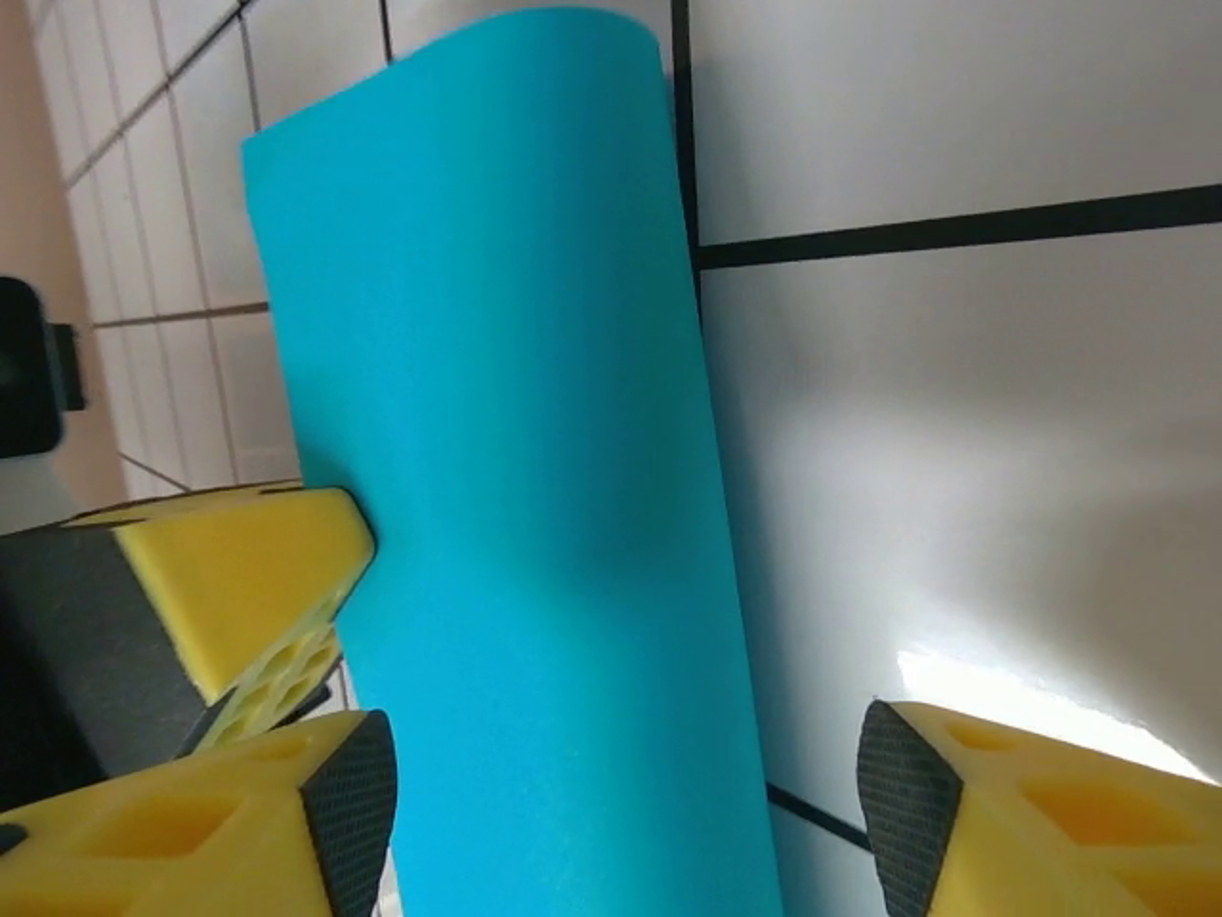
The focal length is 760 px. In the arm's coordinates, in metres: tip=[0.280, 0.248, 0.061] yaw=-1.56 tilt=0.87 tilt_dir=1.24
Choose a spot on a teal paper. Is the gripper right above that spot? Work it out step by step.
Teal paper: pixel (468, 218)
Where the gripper would land: (845, 629)
Error right in the image ≈ -0.042 m
Error up in the image ≈ 0.066 m
Image right, in the arm's axes = (cos(yaw), sin(yaw)) = (cos(-1.56), sin(-1.56)) = (0.011, -1.000)
Image up, in the arm's axes = (-sin(yaw), cos(yaw)) = (1.000, 0.011)
Move = error right × image right + error up × image up = -0.042 × (0.011, -1.000) + 0.066 × (1.000, 0.011) = (0.066, 0.043) m
Goal = tip + move = (0.280, 0.248) + (0.066, 0.043) = (0.346, 0.291) m
Length of the move = √(0.066² + 0.043²) = 0.079 m
Lined up (within 0.02 m)? 0.079 ≥ 0.02, so no
